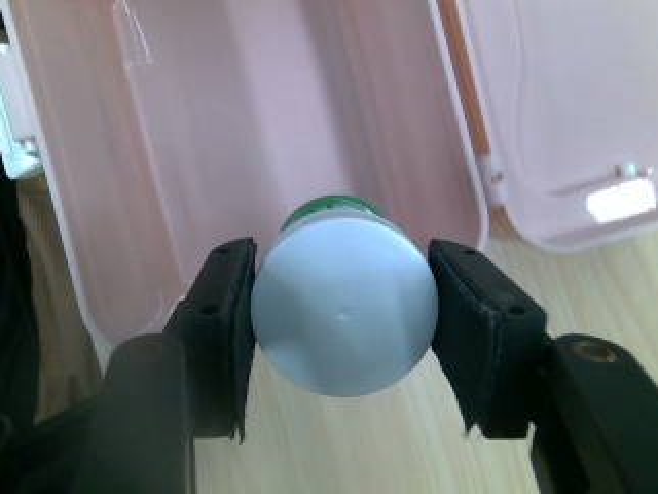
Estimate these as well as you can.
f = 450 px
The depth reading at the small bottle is 4 inches.
